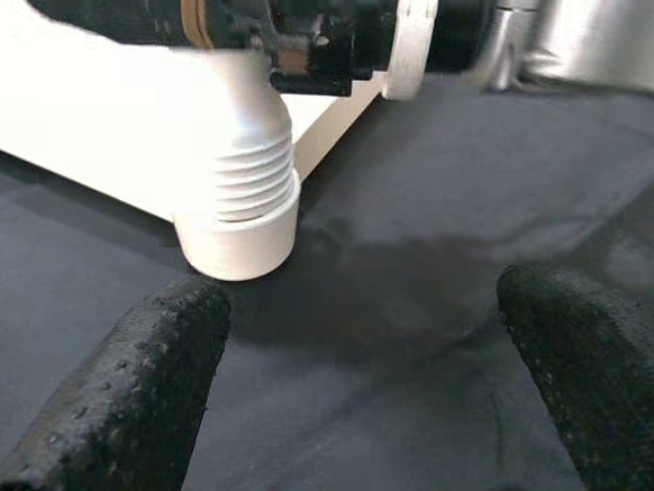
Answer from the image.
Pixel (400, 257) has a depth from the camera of 19 cm.
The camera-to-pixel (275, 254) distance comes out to 17 cm.
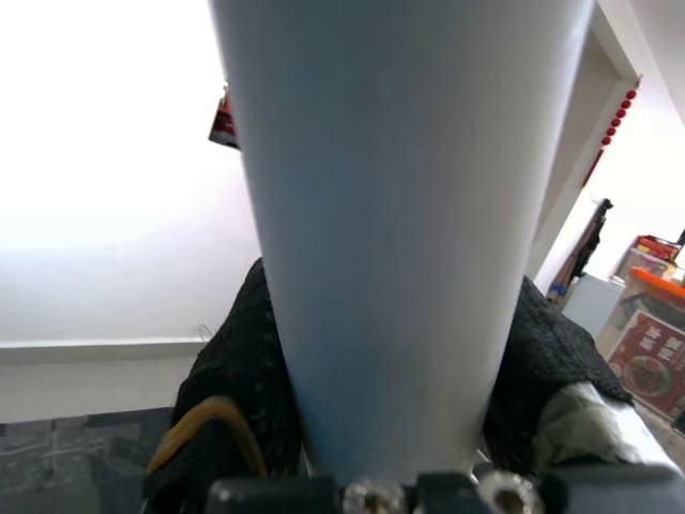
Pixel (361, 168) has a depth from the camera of 5 cm.
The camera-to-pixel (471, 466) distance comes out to 7 cm.
